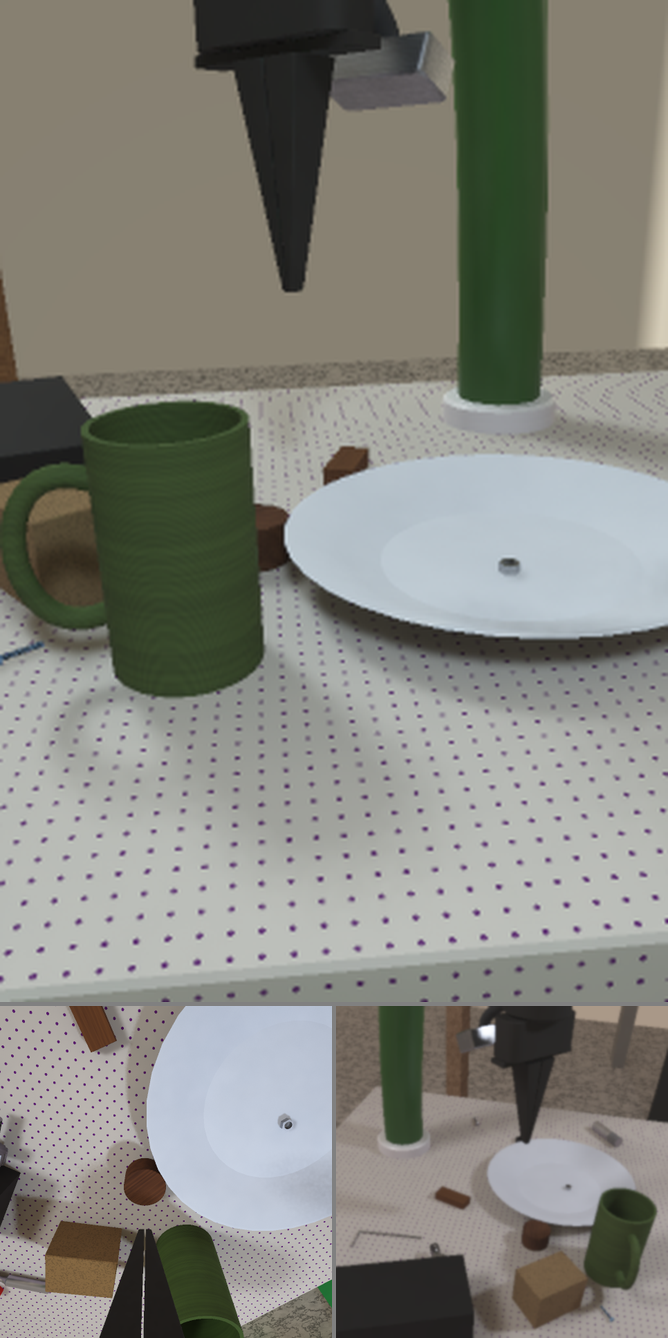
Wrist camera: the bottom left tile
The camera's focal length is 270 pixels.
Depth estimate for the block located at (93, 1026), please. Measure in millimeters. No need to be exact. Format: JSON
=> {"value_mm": 190}
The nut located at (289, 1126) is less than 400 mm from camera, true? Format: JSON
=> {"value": true}
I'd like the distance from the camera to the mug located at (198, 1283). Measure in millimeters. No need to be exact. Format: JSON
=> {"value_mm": 222}
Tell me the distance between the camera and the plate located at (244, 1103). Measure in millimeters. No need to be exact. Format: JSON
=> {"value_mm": 231}
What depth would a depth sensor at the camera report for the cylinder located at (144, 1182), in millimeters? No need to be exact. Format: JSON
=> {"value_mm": 236}
